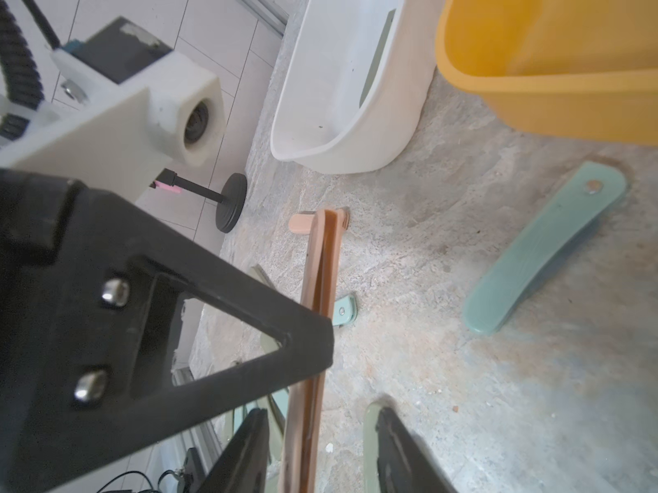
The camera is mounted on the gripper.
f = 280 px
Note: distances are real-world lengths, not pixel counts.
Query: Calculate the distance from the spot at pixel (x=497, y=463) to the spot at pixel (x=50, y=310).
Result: about 7.9 inches
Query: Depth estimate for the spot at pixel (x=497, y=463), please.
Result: about 5.8 inches
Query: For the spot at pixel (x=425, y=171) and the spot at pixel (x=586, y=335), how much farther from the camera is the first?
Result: about 3.8 inches
